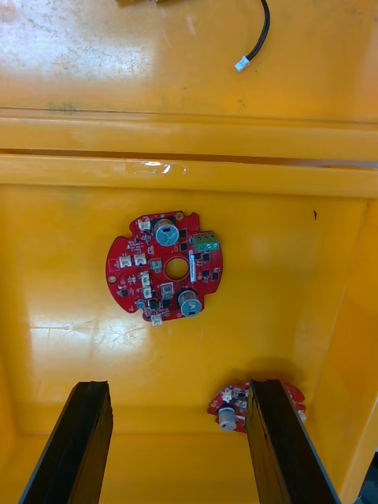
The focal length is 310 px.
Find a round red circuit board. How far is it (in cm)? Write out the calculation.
Location: (137, 272)
Edge pixels: (107, 281), (220, 252)
Span in pixels = √((220 − 107)² + (281 − 252)²) = 117 px
Actual span ≈ 9.0 cm
Distance = focal length × actual span / span in pixels = 310 × 9.0 / 117 = 23.8 cm
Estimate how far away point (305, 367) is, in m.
0.30
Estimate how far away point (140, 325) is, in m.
0.27
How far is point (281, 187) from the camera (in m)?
0.16
